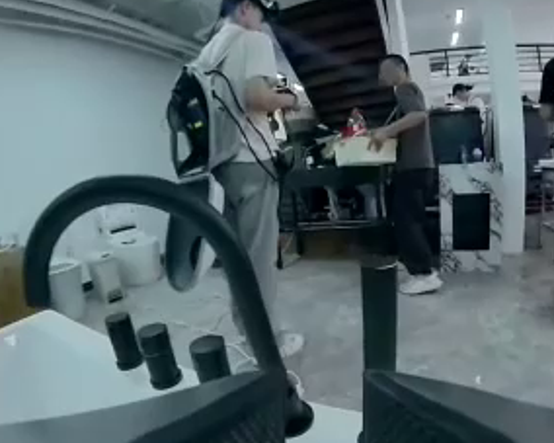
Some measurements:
What depth would a depth sensor at the camera report for the spot at pixel (188, 317), in cm? roughly 208 cm
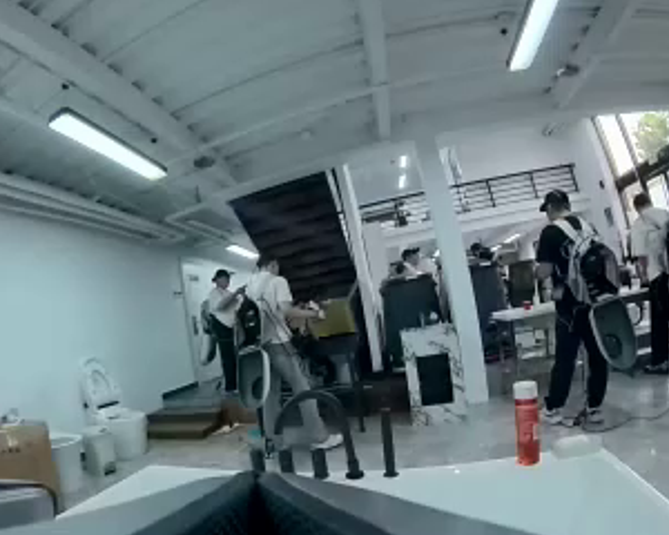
What depth would a depth sensor at the camera report for the spot at pixel (50, 306), in cm? roughly 271 cm
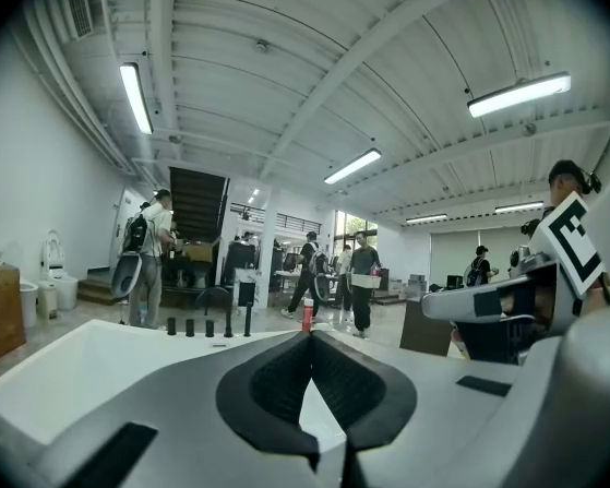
What depth would a depth sensor at the camera report for the spot at pixel (273, 158), in cm? roughly 280 cm
